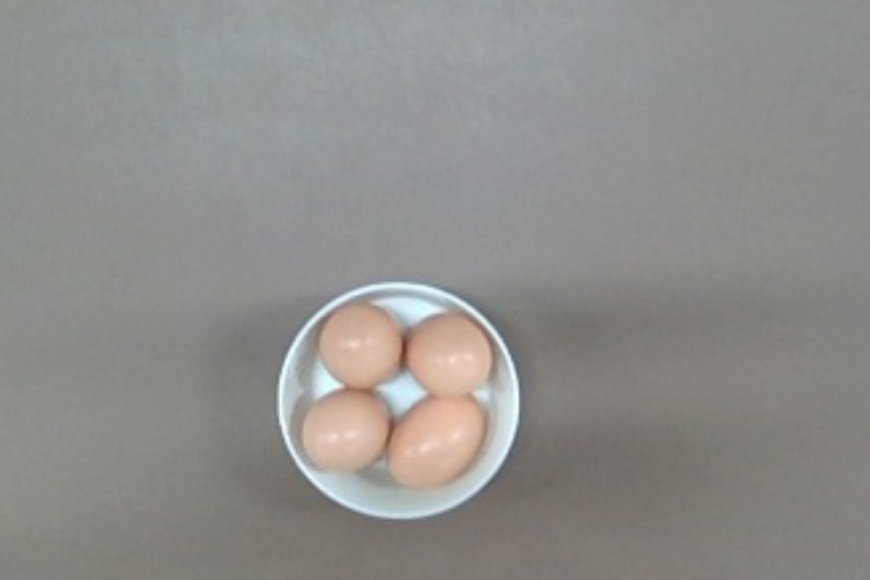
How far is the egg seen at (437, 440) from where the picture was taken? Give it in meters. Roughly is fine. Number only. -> 0.51
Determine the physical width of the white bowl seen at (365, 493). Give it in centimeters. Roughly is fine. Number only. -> 12
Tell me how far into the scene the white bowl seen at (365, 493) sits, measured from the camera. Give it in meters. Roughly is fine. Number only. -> 0.52
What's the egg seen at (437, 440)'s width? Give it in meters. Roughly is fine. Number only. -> 0.05
